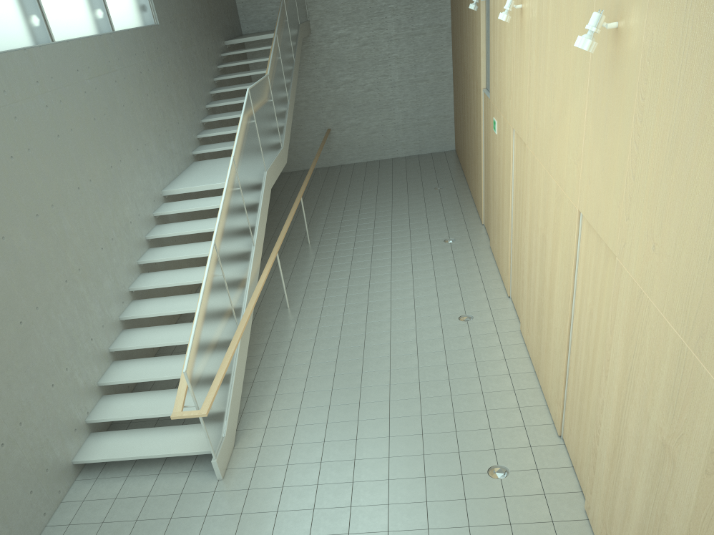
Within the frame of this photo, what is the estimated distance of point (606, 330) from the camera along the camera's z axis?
4053 millimetres

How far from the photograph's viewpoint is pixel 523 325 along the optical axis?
281 inches

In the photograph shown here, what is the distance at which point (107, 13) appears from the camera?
8795 mm

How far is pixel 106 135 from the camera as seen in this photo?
798 centimetres

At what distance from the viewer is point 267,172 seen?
30.5ft

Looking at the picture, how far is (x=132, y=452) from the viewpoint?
18.8ft

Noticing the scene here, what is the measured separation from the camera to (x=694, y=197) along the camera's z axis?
2.74m

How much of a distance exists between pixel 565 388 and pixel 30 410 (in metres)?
4.74

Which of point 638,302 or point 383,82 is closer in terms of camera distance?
point 638,302

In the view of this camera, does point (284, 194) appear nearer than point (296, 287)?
No

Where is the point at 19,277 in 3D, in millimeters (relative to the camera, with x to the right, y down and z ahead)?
(-3019, 99, 5654)

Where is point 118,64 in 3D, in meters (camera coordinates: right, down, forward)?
(-3.00, -2.43, 8.73)

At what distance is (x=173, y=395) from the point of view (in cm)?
636

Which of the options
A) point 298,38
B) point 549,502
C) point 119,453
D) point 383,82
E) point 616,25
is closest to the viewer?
point 616,25

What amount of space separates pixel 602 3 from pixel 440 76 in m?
12.3

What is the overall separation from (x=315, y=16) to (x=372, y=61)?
1.54 meters

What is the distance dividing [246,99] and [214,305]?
11.5 ft

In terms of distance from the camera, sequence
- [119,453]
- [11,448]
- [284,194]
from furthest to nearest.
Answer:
[284,194], [119,453], [11,448]

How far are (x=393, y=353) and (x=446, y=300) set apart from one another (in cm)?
152

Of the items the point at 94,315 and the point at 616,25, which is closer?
the point at 616,25

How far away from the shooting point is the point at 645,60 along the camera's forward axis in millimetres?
3364

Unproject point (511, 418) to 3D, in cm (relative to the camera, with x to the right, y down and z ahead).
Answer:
(150, 141, 574)

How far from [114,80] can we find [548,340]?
6.23 metres
